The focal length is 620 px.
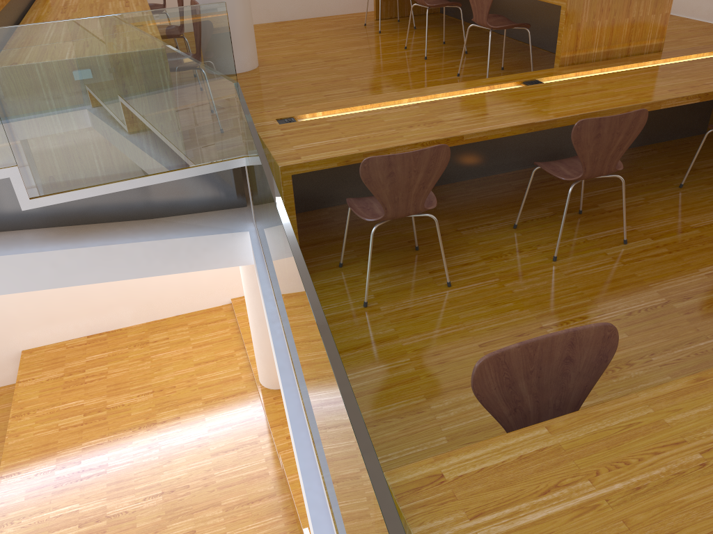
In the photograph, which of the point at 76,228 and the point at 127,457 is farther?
the point at 127,457

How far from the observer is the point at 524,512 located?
3.72 ft

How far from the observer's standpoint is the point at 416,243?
3.10 meters

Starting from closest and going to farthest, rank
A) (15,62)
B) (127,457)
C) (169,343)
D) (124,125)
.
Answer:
(15,62) → (124,125) → (127,457) → (169,343)

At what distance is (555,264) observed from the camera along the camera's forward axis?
2.96 m

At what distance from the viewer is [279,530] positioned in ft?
17.1

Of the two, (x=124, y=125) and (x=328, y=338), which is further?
(x=124, y=125)

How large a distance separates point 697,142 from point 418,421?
3207 mm

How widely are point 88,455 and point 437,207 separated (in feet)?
14.7

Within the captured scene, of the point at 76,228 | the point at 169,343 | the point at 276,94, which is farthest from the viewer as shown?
the point at 169,343

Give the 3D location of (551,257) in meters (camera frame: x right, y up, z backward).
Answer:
(0.95, 0.05, -3.01)

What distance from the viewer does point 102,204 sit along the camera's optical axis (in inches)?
133

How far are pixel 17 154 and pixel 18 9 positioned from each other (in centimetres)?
156

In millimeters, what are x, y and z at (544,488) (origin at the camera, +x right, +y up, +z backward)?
(358, -423, -1177)

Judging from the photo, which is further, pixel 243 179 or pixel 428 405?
pixel 243 179

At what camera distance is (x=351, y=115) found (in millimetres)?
3106

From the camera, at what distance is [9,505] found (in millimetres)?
5539

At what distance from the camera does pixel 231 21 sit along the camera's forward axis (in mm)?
4613

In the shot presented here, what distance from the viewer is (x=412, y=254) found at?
3094mm

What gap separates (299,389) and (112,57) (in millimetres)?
1765

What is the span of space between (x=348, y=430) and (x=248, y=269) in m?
4.73

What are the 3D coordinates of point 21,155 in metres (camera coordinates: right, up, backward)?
(-1.56, 0.52, -2.87)

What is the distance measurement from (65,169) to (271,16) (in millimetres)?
4160
